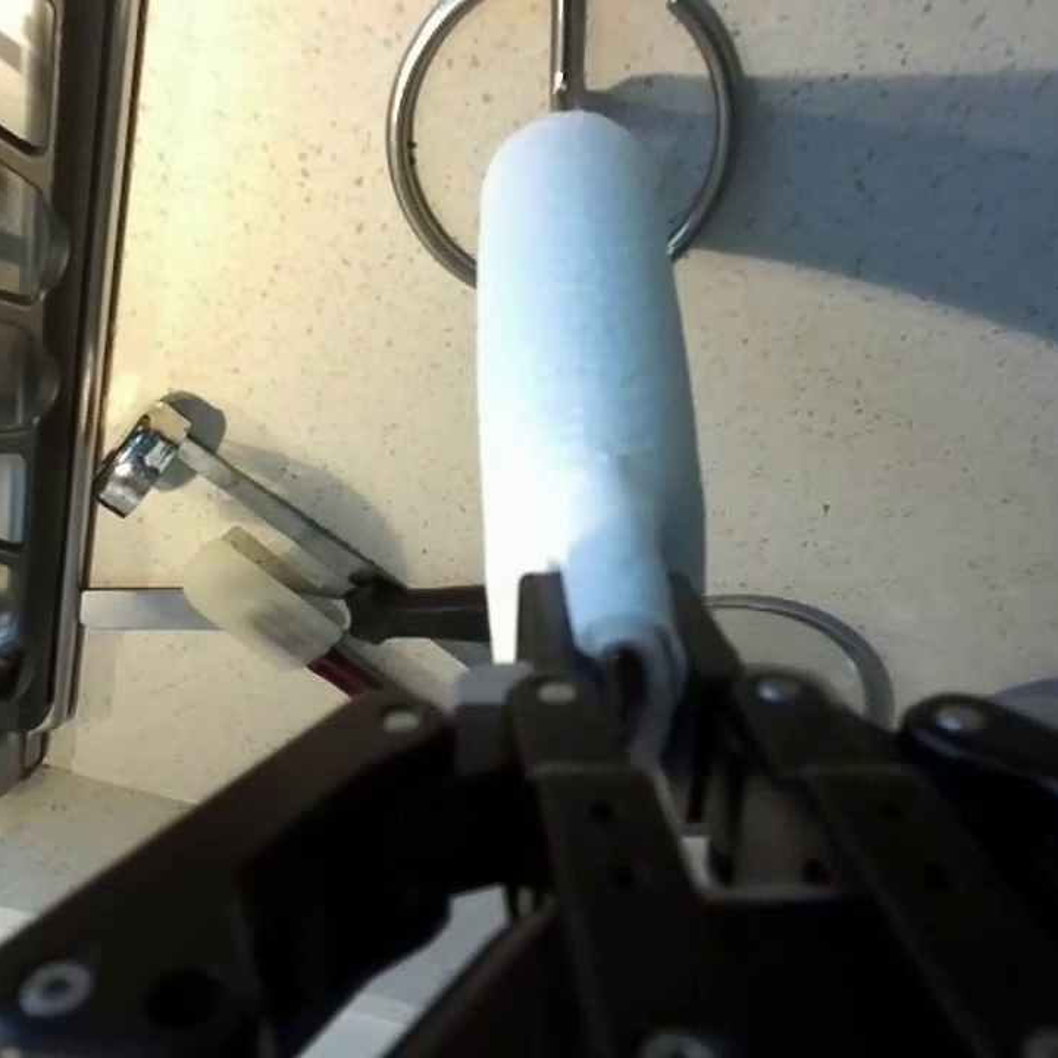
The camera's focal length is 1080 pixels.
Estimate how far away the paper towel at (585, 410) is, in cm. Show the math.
Physical span ≈ 3.6 cm
Edges: (479, 415), (692, 405)
Span in the image = √((692 − 479)² + (415 − 405)²) = 213 px
Depth = focal length × physical span ÷ span in the image = 1080 × 3.6 ÷ 213 = 18.3 cm
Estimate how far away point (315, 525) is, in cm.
54.7
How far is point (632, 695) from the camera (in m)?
0.148
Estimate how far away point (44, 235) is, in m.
0.445
